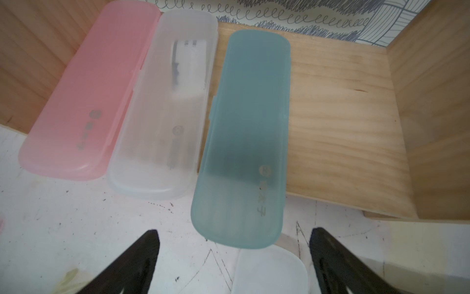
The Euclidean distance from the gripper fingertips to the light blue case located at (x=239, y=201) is 1.5 in.
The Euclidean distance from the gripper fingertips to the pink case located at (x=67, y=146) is 6.3 in.
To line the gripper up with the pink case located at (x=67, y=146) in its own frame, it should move 5.7 in left and 0.9 in up.
